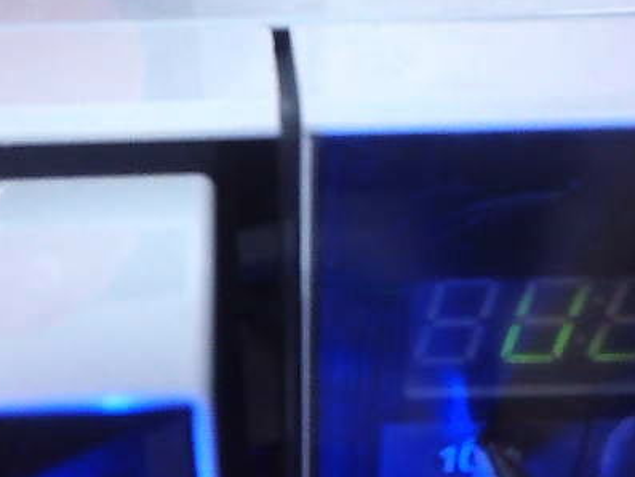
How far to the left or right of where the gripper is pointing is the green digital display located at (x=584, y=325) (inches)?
1.9 inches to the right.
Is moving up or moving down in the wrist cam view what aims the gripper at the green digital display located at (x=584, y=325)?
Up.
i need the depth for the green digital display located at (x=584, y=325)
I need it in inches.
3.5 inches.
